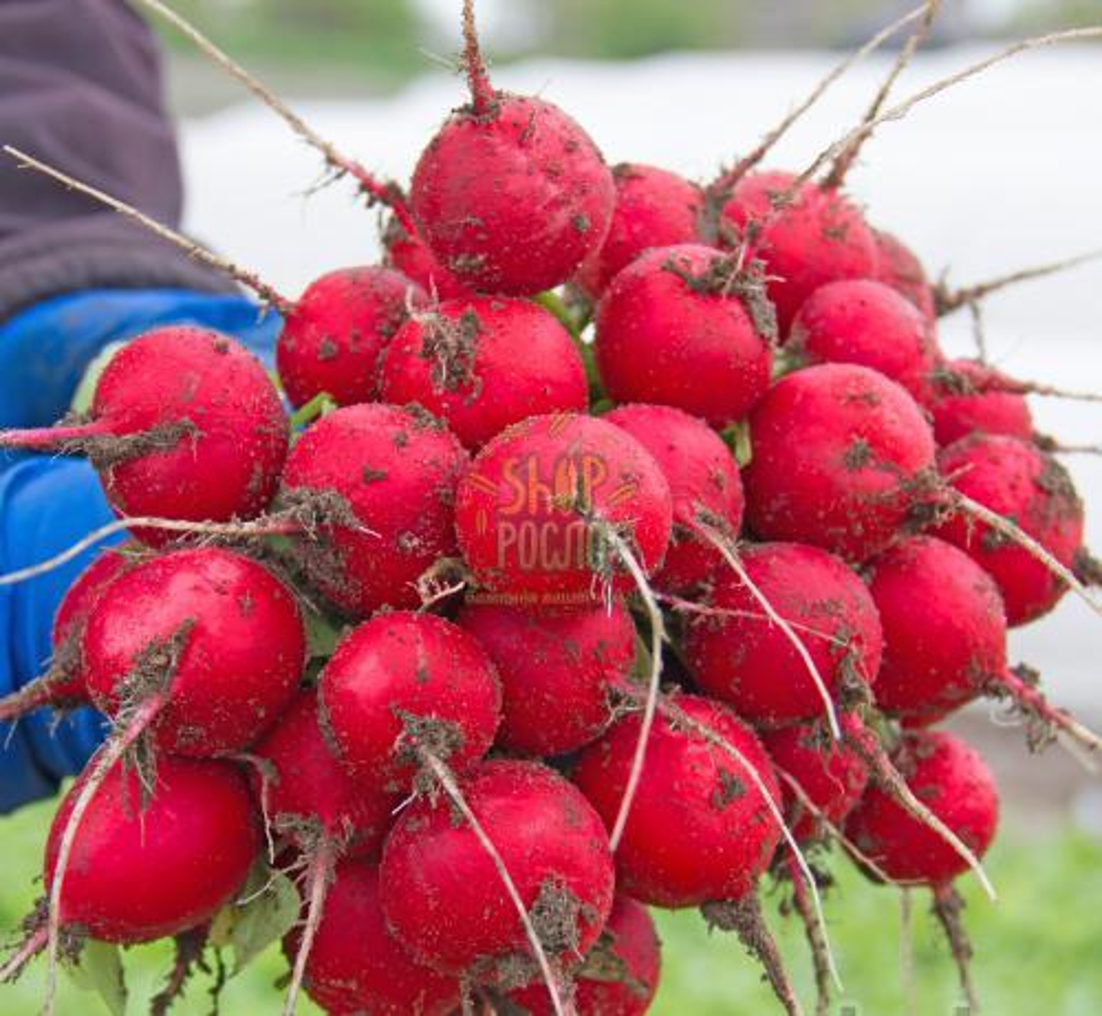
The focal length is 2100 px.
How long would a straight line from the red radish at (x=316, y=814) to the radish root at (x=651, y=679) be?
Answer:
5.7 centimeters.
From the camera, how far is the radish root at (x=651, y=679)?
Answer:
33.3 centimeters.
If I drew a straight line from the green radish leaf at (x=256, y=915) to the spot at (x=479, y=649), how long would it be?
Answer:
6.2 centimeters.
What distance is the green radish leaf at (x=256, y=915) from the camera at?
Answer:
35.0 centimeters.
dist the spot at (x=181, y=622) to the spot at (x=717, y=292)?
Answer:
10.6 centimeters.
